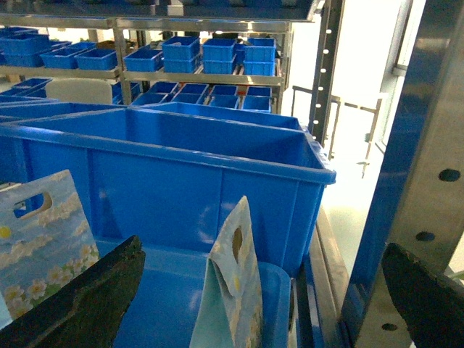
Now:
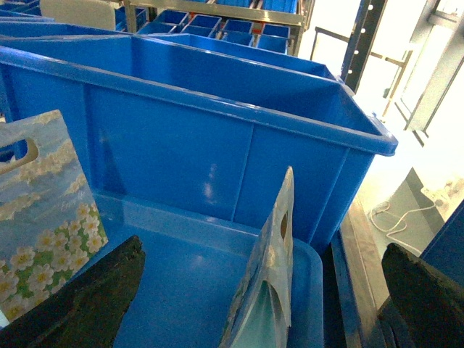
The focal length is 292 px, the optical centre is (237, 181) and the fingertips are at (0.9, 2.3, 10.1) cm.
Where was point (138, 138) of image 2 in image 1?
[132, 189]
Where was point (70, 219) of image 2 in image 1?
[75, 257]
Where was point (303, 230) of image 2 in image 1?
[275, 256]
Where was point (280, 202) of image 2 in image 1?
[232, 218]
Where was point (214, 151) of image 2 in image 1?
[195, 194]
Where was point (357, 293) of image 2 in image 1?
[322, 305]
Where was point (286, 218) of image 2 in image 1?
[240, 231]
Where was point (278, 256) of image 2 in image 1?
[224, 248]
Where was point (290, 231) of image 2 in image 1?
[250, 247]
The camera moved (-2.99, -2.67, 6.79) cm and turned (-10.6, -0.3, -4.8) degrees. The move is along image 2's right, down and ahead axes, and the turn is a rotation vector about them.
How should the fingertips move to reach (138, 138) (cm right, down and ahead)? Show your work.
In image 1: (132, 189)
Lens distortion: small
Corrected for the turn = (132, 189) rotated by (10.6, 0.3, 4.8) degrees = (134, 126)
Parallax in y = 126 - 138 = -12 px
Pixels from centre = 126 - 181 = -55 px
Depth = (focal length · move down - pixels from centre · move ahead) / parallax = (292 · (-2.67) - (-55) · 6.79) / (-12) = (-779.64 - (-373.45)) / (-12) = -406.19 / (-12) = 33.8 cm
Right of the camera = (x - centre x) · depth / focal length = (138 - 237) · 33.8 / 292 = -11.5 cm
Down from the camera = (y - centre y) · depth / focal length = (138 - 181) · 33.8 / 292 = -5.0 cm
Offset = (right, down, depth) - fingertips = (-11.5, -5.0, 33.8) - (0.9, 2.3, 10.1) = (-12.4, -7.3, 23.7) cm
Between the fingers? no
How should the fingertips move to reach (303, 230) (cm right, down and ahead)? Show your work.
In image 1: (275, 256)
Lens distortion: small
Corrected for the turn = (275, 256) rotated by (10.6, 0.3, 4.8) degrees = (271, 203)
Parallax in x = 271 - 303 = -32 px
Pixels from centre = 271 - 237 = 34 px
Depth = (focal length · move right - pixels from centre · move ahead) / parallax = (292 · (-2.99) - 34 · 6.79) / (-32) = (-873.08 - 230.86) / (-32) = -1103.94 / (-32) = 34.5 cm
Right of the camera = (x - centre x) · depth / focal length = (303 - 237) · 34.5 / 292 = 7.8 cm
Down from the camera = (y - centre y) · depth / focal length = (230 - 181) · 34.5 / 292 = 5.8 cm
Offset = (right, down, depth) - fingertips = (7.8, 5.8, 34.5) - (0.9, 2.3, 10.1) = (6.9, 3.5, 24.4) cm
Between the fingers? no
